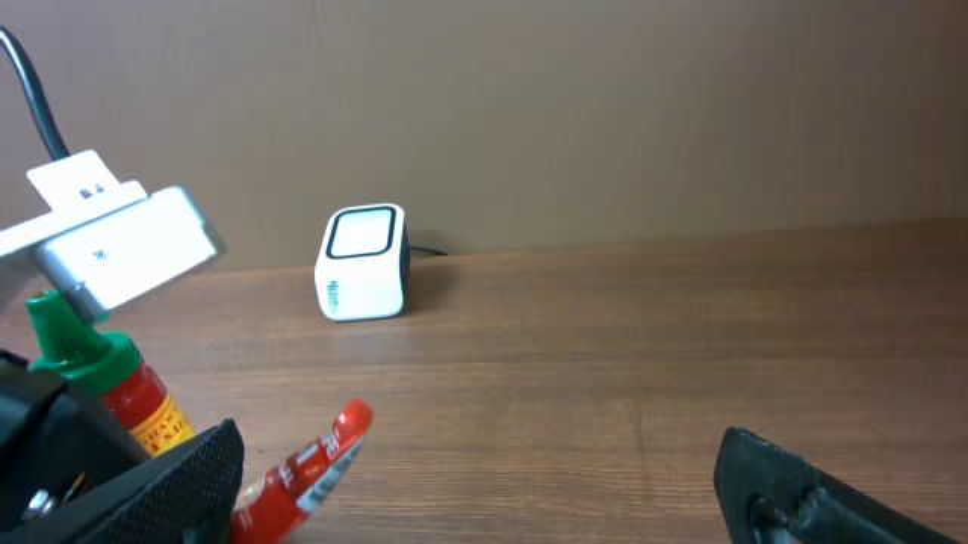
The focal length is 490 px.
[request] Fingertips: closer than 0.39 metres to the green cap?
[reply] Yes
